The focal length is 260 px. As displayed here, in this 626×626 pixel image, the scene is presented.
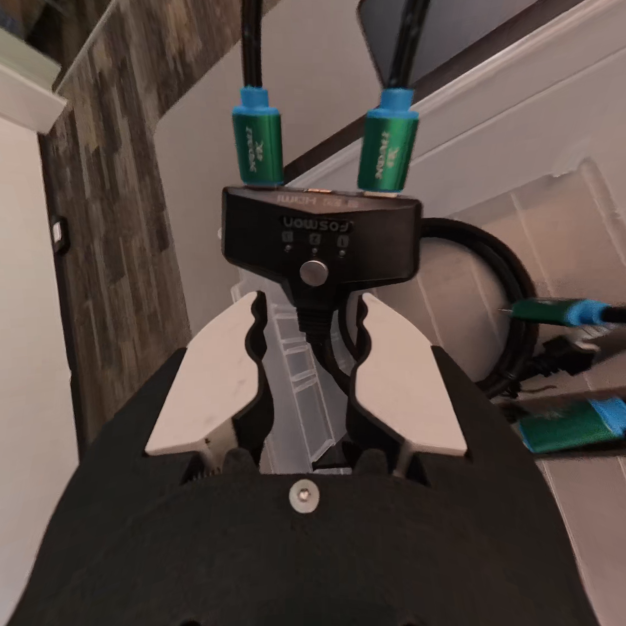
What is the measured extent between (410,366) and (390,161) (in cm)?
7.8

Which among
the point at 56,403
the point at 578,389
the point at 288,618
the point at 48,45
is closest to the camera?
the point at 288,618

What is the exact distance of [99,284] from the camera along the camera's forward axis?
1.812 metres

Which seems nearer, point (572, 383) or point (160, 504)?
point (160, 504)

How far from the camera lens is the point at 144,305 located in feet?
5.128

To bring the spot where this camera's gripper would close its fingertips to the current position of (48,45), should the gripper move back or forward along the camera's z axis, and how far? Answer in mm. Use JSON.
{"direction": "forward", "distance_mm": 2058}

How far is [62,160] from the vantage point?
2095 mm

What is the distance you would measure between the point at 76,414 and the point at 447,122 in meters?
2.634

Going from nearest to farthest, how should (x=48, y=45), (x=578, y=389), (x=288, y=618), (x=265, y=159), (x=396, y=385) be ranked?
(x=288, y=618) < (x=396, y=385) < (x=265, y=159) < (x=578, y=389) < (x=48, y=45)

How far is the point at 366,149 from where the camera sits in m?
0.102

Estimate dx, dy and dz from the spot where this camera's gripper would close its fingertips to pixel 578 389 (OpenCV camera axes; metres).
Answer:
(0.158, 0.053, 0.011)

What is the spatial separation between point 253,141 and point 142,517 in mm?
120

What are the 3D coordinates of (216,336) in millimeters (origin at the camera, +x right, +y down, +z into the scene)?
(-35, 9, 96)

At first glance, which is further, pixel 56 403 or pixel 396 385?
pixel 56 403

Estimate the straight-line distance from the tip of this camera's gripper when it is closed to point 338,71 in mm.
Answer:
219

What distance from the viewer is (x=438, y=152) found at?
0.125 m

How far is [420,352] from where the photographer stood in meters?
0.091

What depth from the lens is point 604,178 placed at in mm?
152

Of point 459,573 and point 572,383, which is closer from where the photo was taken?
point 459,573

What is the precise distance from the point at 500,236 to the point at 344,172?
0.398 ft

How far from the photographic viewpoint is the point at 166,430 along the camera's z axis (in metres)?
0.064

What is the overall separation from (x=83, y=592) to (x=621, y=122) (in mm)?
254

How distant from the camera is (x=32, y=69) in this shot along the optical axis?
2024 millimetres

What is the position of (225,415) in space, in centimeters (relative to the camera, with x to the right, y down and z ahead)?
(-2.3, 2.6, 6.8)

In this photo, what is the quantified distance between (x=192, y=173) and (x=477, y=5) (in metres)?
0.290

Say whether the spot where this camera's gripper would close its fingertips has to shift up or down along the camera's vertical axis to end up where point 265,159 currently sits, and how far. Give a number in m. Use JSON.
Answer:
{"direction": "up", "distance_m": 0.056}

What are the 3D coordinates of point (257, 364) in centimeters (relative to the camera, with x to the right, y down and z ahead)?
(-1.8, 1.6, 8.4)
